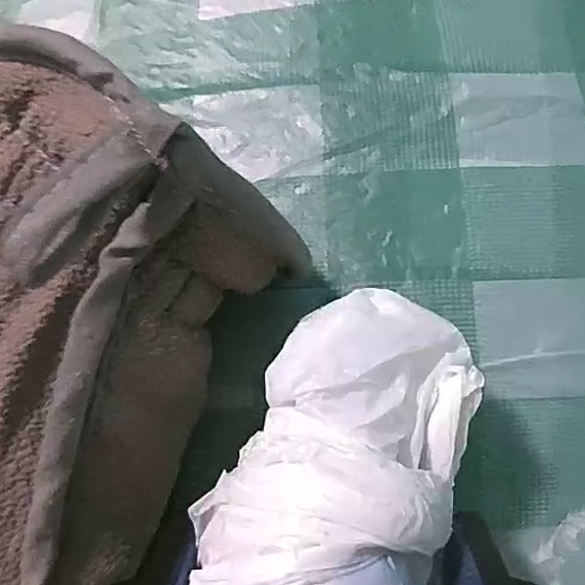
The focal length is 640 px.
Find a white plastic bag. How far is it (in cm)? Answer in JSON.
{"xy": [320, 539], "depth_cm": 9.4}
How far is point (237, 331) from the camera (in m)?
0.155
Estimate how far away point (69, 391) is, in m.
0.111
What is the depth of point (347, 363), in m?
0.110
